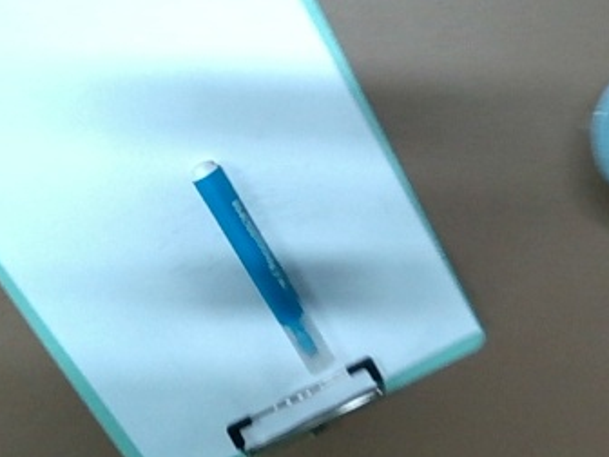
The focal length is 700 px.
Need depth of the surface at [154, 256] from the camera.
~38.7 centimeters.
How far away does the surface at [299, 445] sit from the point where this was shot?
~42.1 centimeters.
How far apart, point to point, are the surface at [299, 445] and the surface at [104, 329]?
~13.5 centimeters.
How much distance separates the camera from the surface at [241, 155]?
~37.2 centimeters.
